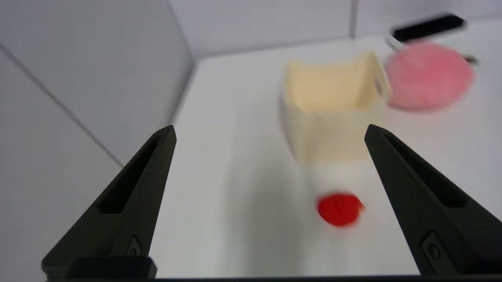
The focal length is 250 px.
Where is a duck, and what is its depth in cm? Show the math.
Pixel: (340, 209)
Edges: (321, 197), (357, 218)
Size in pixels = sqrt((357 - 321)**2 + (218 - 197)**2) = 42 px
Real size ~ 4.8 cm
Depth = focal length * real size / size in pixels = 250 * 4.8 / 42 = 28.6 cm
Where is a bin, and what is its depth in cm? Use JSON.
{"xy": [333, 105], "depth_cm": 38.5}
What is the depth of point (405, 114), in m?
0.41
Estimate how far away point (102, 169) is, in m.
0.37
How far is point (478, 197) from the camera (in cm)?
30.2
